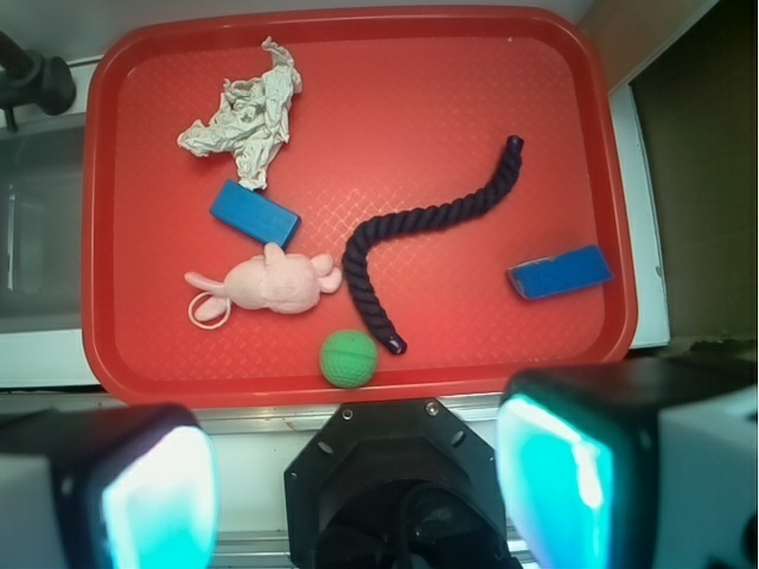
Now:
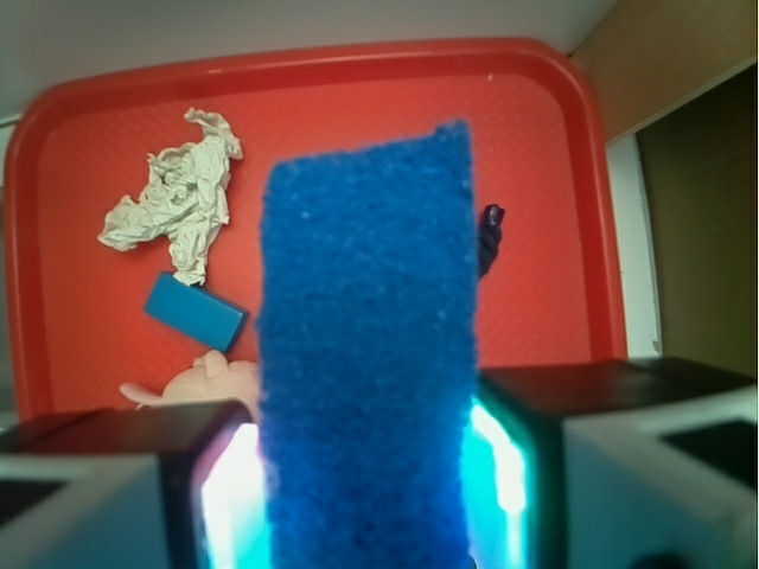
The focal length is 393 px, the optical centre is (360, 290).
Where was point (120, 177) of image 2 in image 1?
[192, 106]
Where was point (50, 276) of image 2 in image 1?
[122, 187]
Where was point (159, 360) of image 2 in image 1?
[217, 261]
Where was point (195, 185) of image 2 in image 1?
[263, 106]
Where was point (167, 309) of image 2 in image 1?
[230, 212]
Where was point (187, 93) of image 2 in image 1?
[256, 40]
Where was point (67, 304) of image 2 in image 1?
[135, 210]
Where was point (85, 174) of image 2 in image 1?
[162, 103]
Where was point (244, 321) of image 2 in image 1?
[298, 225]
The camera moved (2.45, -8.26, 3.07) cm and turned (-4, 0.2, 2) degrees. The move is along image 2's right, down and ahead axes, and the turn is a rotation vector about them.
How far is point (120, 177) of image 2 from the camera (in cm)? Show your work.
Match in image 1: (192, 106)
Lens distortion: too large to triangulate
Estimated depth: about 25.4 cm
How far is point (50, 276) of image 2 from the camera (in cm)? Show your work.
Match in image 1: (122, 187)
Lens distortion: too large to triangulate
Estimated depth: about 25.1 cm
